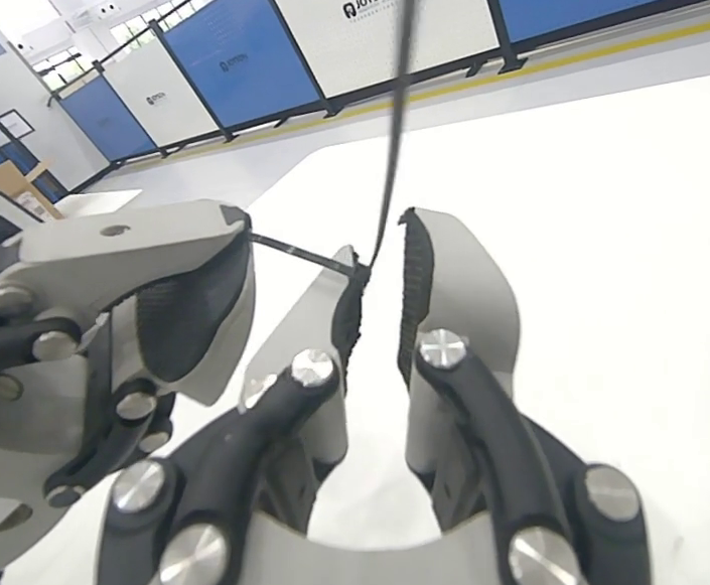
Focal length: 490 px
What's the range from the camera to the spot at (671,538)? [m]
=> 0.17
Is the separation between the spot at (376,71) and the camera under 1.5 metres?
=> No
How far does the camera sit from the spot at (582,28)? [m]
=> 1.95
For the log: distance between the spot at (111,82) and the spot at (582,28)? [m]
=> 3.79
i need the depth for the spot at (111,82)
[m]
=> 3.93
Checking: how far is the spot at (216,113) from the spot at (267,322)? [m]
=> 3.65
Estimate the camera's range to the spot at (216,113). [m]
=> 3.59
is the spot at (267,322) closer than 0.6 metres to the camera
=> Yes
